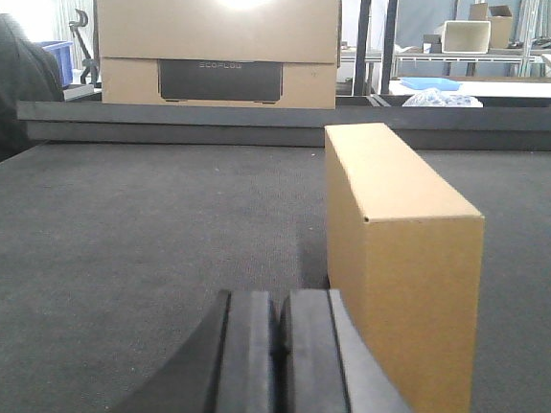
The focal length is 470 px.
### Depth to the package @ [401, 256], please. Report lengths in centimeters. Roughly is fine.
About 22 cm.

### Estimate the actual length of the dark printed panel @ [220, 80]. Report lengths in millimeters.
About 240 mm.

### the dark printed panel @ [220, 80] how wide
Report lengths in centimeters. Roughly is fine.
About 7 cm.

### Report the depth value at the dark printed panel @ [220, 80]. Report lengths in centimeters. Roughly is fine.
About 94 cm.

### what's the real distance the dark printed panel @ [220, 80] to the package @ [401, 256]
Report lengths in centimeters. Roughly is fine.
About 78 cm.

